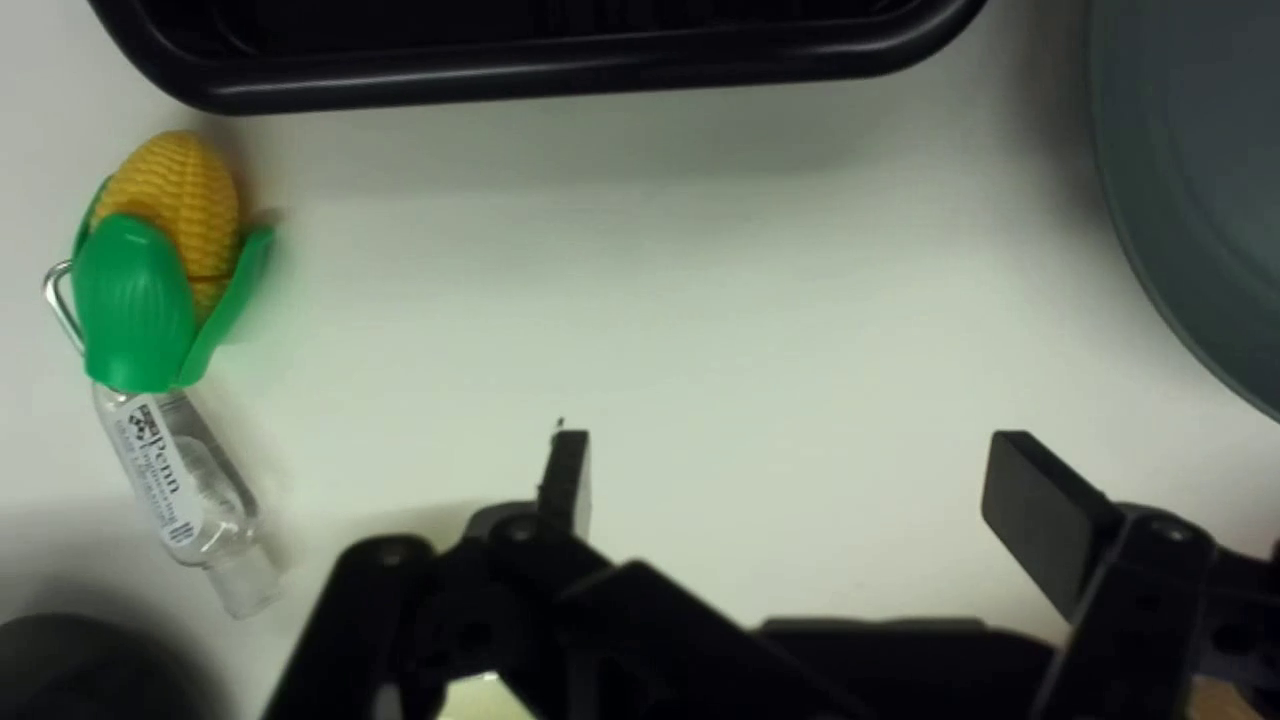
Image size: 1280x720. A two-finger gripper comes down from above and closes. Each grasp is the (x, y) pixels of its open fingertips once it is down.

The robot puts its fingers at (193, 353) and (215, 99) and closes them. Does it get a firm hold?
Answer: No

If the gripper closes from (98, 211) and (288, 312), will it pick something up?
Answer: Yes

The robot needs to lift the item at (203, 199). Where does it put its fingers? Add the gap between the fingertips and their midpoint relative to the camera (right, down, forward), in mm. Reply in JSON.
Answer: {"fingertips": [[75, 213], [314, 317]], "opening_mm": 80, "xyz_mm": [-142, -31, 233]}

